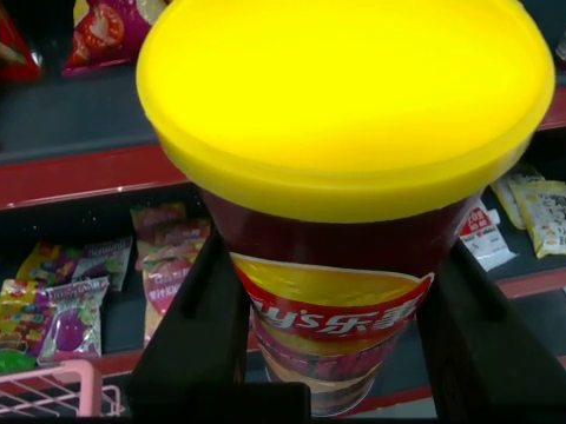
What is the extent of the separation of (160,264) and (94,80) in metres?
0.367

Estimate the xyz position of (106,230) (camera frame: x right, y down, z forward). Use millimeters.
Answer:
(-376, 40, 834)

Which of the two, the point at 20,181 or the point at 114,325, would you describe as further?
the point at 114,325

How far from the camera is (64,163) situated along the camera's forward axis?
0.341 m

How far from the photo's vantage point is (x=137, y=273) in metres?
0.755

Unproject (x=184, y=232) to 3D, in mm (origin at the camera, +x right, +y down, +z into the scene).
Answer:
(-201, 43, 797)

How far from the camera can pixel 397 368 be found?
0.971 meters

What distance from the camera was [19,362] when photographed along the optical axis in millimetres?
643

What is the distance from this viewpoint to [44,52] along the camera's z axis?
1.657 ft

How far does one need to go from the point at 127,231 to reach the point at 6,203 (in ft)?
1.617

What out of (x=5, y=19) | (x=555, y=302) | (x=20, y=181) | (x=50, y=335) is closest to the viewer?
(x=20, y=181)

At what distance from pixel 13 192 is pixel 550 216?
88.8 cm

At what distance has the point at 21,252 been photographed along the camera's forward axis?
2.669 feet

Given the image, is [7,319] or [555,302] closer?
[7,319]

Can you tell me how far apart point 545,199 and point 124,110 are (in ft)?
2.692

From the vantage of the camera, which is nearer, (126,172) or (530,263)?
(126,172)

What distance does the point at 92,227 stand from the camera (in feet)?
2.708

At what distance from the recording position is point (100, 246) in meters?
0.808

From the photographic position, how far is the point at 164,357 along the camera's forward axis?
0.235ft

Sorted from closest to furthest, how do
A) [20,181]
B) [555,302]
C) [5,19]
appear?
[20,181] → [5,19] → [555,302]

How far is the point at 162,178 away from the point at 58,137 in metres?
0.105

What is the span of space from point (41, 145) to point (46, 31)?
0.265m

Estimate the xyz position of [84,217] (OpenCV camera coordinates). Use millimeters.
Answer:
(-408, 11, 805)
